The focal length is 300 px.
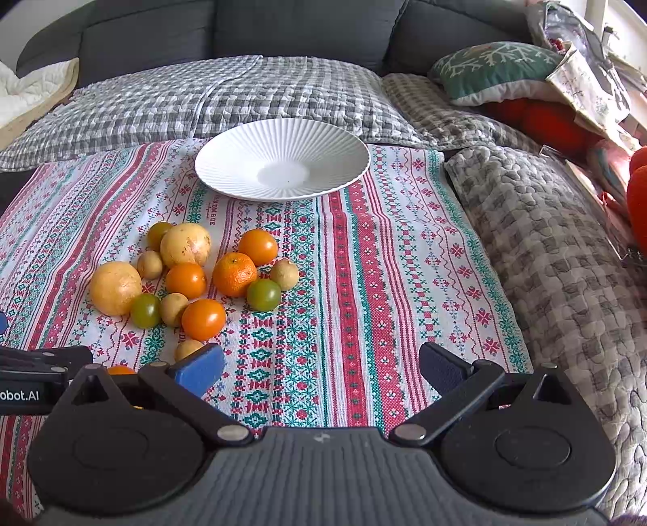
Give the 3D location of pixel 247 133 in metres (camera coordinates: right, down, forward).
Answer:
(-0.105, -0.204, 0.391)

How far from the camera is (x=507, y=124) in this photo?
45.9cm

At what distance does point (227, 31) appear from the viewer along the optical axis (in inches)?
26.89

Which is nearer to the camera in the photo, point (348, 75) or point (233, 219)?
point (233, 219)

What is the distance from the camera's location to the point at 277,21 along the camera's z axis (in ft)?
2.136

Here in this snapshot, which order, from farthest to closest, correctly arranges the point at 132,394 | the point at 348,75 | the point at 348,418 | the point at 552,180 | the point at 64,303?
the point at 348,75 → the point at 552,180 → the point at 64,303 → the point at 348,418 → the point at 132,394

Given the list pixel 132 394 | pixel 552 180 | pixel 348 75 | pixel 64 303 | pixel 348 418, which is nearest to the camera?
pixel 132 394

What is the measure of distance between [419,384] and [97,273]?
284 millimetres

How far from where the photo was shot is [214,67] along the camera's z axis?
2.048ft

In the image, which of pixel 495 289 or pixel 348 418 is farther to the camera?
pixel 495 289

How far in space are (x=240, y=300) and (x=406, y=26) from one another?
929 mm

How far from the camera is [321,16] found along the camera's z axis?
2.086 feet

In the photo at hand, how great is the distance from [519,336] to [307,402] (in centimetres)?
19.9

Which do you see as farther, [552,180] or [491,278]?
[552,180]

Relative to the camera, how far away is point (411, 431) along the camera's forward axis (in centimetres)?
5.4

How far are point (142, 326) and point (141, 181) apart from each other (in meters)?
0.250

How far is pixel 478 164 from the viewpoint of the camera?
1.200 ft

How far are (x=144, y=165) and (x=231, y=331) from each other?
1.081ft

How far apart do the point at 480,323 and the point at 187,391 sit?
24.9 centimetres

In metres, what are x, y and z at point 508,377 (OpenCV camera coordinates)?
(0.060, 0.033, 0.078)

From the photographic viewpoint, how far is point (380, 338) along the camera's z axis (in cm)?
23.5

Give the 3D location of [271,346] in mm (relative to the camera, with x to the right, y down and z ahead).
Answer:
(-38, 56, 226)

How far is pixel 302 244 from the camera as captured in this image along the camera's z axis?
29.6 cm
